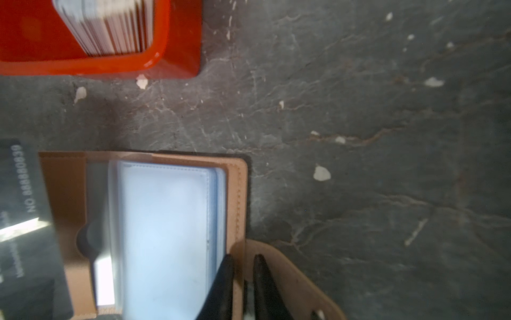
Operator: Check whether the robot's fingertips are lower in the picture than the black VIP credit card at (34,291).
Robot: No
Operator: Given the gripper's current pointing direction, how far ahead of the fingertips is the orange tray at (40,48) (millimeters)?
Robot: 45 mm
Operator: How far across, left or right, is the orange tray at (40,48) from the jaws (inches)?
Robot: Left: 4.0 in
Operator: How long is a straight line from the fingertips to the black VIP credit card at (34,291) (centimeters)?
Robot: 9.8 cm
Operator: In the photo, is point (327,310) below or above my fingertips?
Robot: Below
